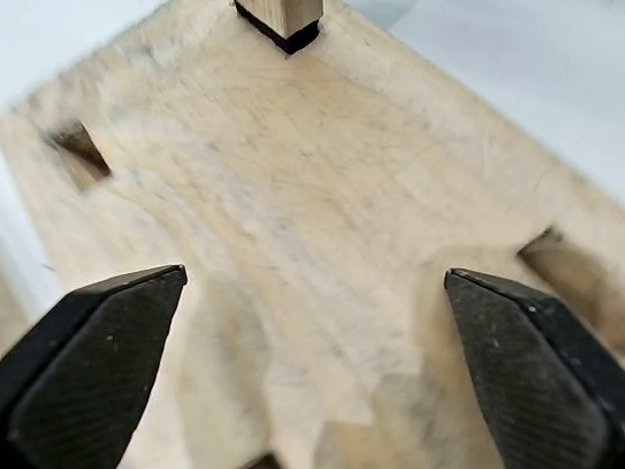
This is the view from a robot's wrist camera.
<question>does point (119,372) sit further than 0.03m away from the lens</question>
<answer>Yes.</answer>
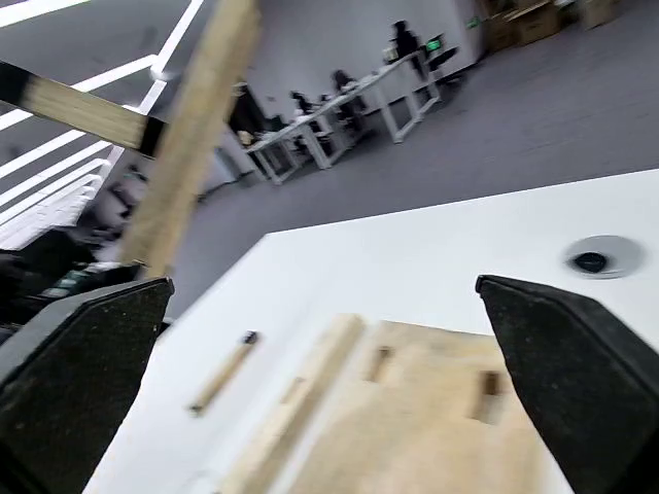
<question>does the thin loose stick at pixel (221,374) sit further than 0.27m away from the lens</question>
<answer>Yes.</answer>
